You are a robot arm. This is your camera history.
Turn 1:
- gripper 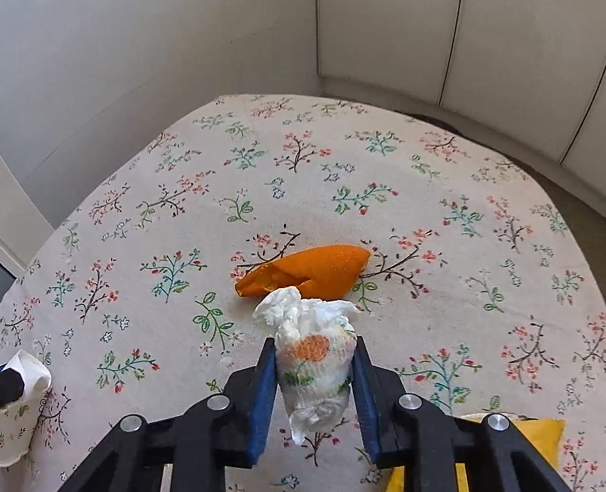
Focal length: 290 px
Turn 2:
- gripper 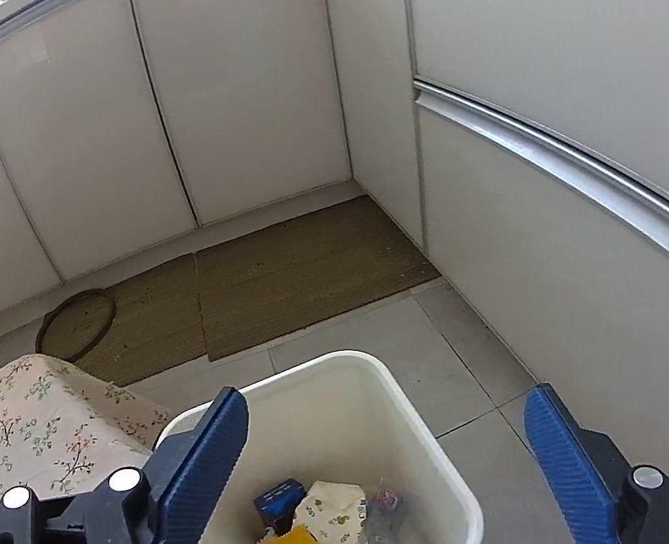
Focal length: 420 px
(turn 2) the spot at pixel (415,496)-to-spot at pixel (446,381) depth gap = 22.6 cm
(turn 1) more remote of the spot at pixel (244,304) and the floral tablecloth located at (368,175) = the floral tablecloth located at (368,175)
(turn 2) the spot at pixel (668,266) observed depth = 24.9 cm
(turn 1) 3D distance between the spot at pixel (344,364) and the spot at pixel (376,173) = 18.4 cm
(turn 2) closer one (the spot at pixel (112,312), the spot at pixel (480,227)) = the spot at pixel (480,227)
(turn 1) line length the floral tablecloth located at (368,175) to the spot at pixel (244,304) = 14.6 cm
